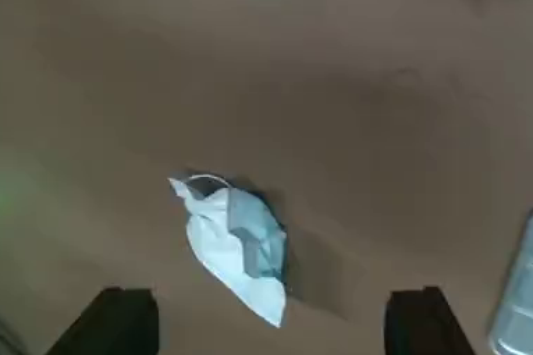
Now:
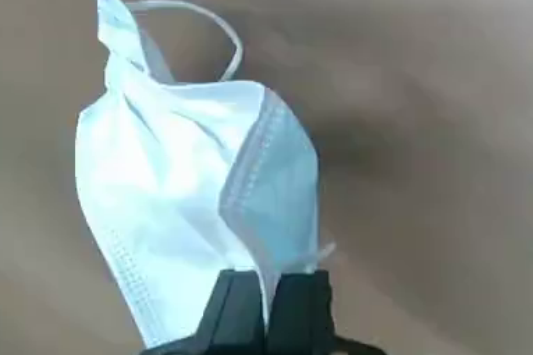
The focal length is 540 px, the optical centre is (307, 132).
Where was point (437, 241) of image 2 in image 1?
[347, 212]
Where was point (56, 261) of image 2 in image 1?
[127, 252]
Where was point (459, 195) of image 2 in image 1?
[353, 182]
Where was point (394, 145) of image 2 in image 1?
[310, 155]
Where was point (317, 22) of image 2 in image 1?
[253, 85]
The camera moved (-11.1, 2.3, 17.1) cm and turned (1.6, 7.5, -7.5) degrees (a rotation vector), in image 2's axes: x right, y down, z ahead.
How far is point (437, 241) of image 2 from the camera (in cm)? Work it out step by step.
Same point in image 1: (347, 212)
Lens distortion: small
With the camera's turn undone = (347, 212) rotated by (-1.6, -7.5, 7.5) degrees = (265, 227)
Disparity in x = 265 − 437 = -172 px
Pixels from centre = 265 − 307 = -42 px
Depth = (focal length × move right − pixels from centre × move ahead) / disparity = (540 × (-11.1) − (-42) × 17.1) / (-172) = (-5994 − (-718.2)) / (-172) = -5275.8 / (-172) = 30.7 cm
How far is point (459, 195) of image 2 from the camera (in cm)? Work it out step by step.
Same point in image 1: (353, 182)
Lens distortion: small
With the camera's turn undone = (353, 182) rotated by (-1.6, -7.5, 7.5) degrees = (274, 198)
Disparity in x = 274 − 459 = -185 px
Pixels from centre = 274 − 307 = -33 px
Depth = (focal length × move right − pixels from centre × move ahead) / disparity = (540 × (-11.1) − (-33) × 17.1) / (-185) = (-5994 − (-564.3)) / (-185) = -5429.7 / (-185) = 29.3 cm
